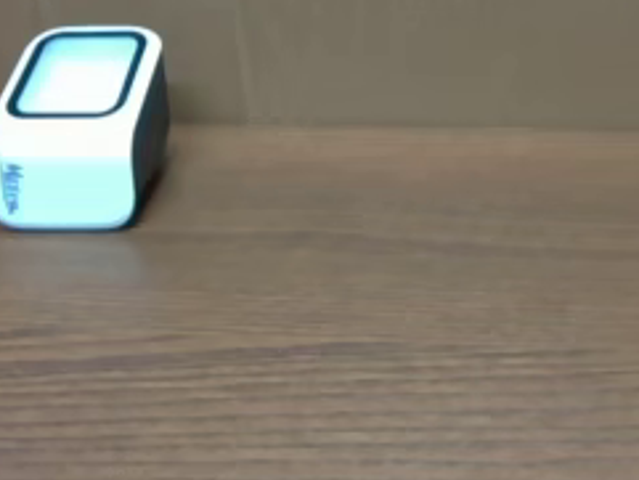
distance camera to the spot at x=542, y=30 (m): 0.58
farther-by the spot at x=94, y=35 vs the spot at x=125, y=391 (m): 0.17
Euclidean distance the spot at x=542, y=412 to the spot at x=303, y=351 (m): 0.11
measured depth of the spot at x=542, y=412 (m): 0.36
